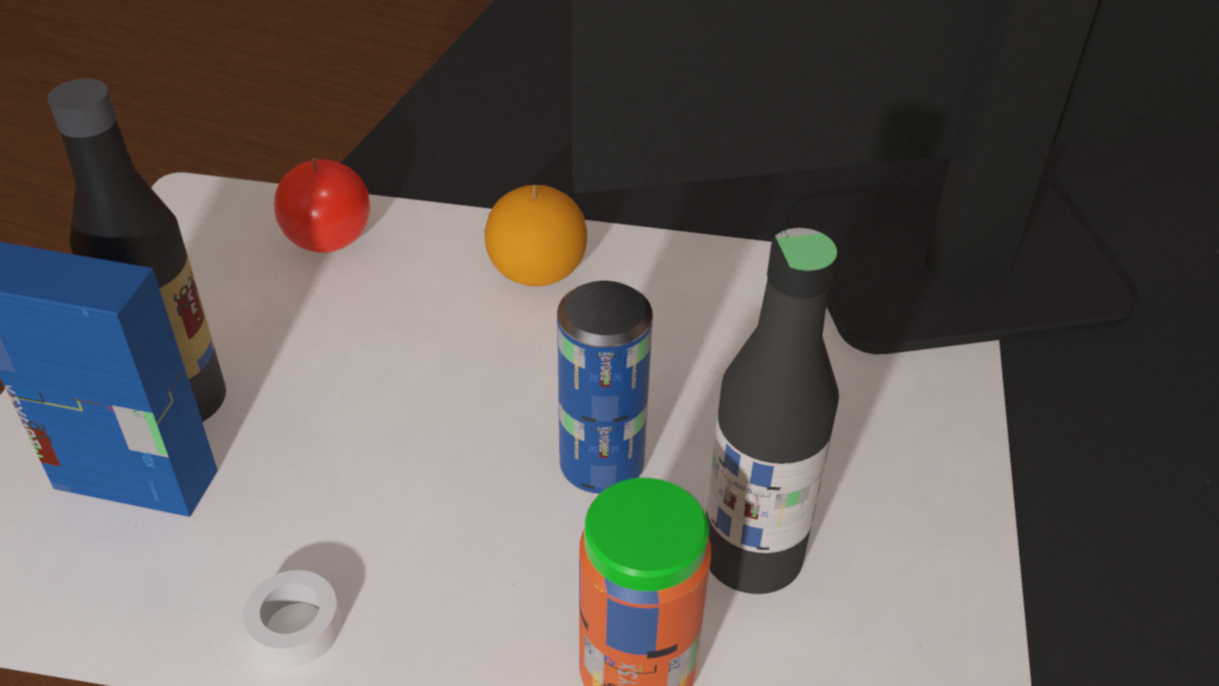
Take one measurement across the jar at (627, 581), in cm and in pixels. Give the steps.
Real size ≈ 6.0 cm
Opposite edges: (579, 581), (707, 581)
Apparent size = 707 - 579 = 128 px
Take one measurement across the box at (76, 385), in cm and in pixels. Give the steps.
Real size ≈ 10.2 cm
Opposite edges: (14, 405), (179, 352)
Apparent size = √((179 - 14)² + (405 - 352)²) = 173 px
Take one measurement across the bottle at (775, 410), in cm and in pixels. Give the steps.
Real size ≈ 5.7 cm
Opposite edges: (719, 399), (833, 422)
Apparent size = √((833 - 719)² + (422 - 399)²) = 116 px
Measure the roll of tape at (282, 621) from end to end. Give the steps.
Real size ≈ 4.9 cm
Opposite edges: (247, 633), (337, 603)
Apparent size = √((337 - 247)² + (633 - 603)²) = 95 px
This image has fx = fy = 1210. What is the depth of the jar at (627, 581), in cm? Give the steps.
Distance = focal length × real size / apparent size = 1210 × 6.0 / 128 = 56.7 cm
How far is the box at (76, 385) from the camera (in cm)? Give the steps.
Distance = focal length × real size / apparent size = 1210 × 10.2 / 173 = 71.3 cm
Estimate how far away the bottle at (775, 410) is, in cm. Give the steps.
Distance = focal length × real size / apparent size = 1210 × 5.7 / 116 = 59.5 cm
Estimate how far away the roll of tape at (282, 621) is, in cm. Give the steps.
Distance = focal length × real size / apparent size = 1210 × 4.9 / 95 = 62.4 cm
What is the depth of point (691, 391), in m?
0.807
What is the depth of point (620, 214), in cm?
94.2
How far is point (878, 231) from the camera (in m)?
0.917
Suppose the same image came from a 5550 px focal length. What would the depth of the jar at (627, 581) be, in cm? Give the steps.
Distance = focal length × real size / apparent size = 5550 × 6.0 / 128 = 260.2 cm
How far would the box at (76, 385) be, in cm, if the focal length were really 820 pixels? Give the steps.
Distance = focal length × real size / apparent size = 820 × 10.2 / 173 = 48.3 cm
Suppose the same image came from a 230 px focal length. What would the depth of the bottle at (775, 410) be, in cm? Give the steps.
Distance = focal length × real size / apparent size = 230 × 5.7 / 116 = 11.3 cm
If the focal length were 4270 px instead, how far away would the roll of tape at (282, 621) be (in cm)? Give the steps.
Distance = focal length × real size / apparent size = 4270 × 4.9 / 95 = 220.2 cm
